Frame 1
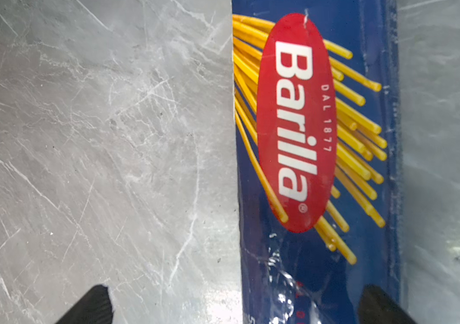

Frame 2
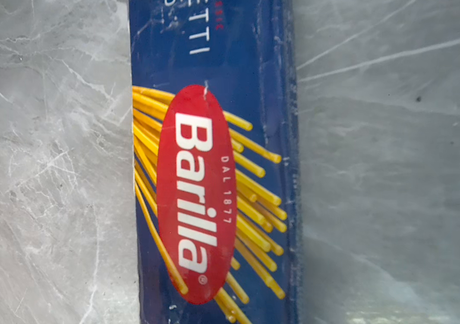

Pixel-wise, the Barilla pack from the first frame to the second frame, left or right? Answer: left
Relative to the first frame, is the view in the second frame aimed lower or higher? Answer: higher
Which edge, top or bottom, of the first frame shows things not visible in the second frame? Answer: bottom
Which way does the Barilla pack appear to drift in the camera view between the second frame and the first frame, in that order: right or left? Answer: right
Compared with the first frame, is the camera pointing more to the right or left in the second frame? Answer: right
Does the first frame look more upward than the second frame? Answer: no
